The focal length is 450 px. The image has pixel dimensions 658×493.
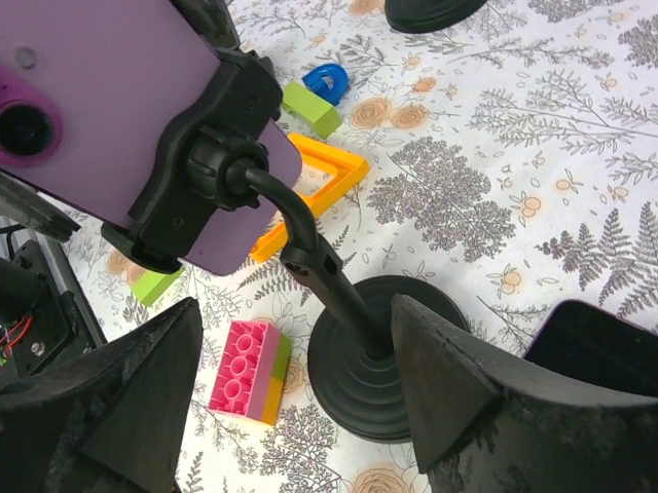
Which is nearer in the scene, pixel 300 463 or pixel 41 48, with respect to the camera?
pixel 41 48

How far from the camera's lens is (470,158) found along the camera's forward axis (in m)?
0.362

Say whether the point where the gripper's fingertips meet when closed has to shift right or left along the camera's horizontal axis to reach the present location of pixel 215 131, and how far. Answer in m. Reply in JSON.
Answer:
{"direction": "left", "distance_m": 0.026}

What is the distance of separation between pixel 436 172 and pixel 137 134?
27.4 cm

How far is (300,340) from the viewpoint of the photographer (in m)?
0.338

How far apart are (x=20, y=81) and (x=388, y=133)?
33.3 cm

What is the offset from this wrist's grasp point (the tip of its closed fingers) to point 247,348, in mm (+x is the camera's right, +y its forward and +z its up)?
(-48, 166, -53)

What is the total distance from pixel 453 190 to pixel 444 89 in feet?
0.371

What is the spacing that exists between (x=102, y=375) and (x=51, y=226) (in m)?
0.062

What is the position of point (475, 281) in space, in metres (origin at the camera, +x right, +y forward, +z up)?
(0.100, 0.311, -0.024)

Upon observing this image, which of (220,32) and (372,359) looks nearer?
(220,32)

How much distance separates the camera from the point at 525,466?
0.064 metres

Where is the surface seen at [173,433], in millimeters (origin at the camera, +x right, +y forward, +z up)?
(-41, 112, -49)

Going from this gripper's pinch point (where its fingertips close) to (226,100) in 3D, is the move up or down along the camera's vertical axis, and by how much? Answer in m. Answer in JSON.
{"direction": "up", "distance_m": 0.070}

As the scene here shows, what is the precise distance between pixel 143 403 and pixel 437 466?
0.220 feet

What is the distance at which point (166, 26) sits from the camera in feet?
0.438

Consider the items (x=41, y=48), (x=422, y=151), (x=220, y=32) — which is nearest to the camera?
(x=41, y=48)

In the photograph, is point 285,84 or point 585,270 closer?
point 585,270

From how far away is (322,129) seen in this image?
430mm

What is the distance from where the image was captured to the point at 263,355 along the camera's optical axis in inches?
11.82

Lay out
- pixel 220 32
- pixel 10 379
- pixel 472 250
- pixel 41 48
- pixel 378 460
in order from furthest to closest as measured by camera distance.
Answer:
pixel 10 379
pixel 472 250
pixel 378 460
pixel 220 32
pixel 41 48

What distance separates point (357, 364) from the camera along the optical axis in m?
0.295

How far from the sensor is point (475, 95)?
0.393 meters

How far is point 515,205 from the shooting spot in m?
0.328

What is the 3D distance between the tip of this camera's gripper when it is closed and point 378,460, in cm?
17.7

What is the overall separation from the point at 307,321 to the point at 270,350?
0.151ft

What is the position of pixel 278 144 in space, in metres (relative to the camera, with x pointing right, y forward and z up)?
(-0.022, 0.192, 0.044)
